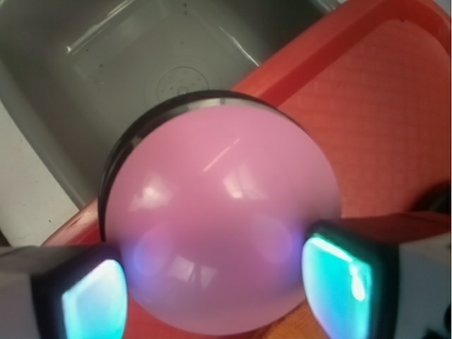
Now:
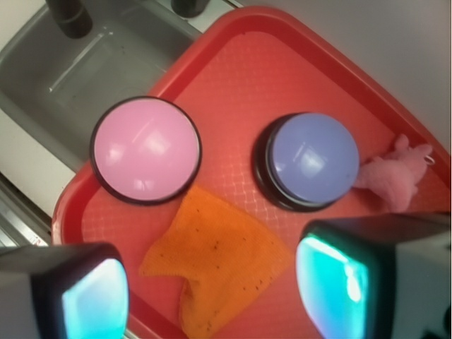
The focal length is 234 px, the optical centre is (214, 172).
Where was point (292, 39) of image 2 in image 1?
out of view
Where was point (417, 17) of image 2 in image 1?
out of view
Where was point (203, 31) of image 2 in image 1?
[332, 2]
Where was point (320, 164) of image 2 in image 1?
out of view
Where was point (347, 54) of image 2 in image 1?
out of view
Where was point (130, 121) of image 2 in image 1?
[206, 148]
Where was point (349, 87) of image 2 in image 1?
out of view
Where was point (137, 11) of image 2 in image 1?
out of view
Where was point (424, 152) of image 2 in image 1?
out of view
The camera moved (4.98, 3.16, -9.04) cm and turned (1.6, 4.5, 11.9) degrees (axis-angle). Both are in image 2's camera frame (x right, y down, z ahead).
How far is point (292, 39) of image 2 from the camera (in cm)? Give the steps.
In image 1: out of view, so can't triangulate
Depth by eye ≈ 22.0 cm
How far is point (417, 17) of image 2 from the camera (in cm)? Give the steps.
In image 1: out of view, so can't triangulate
Depth by eye ≈ 15.1 cm
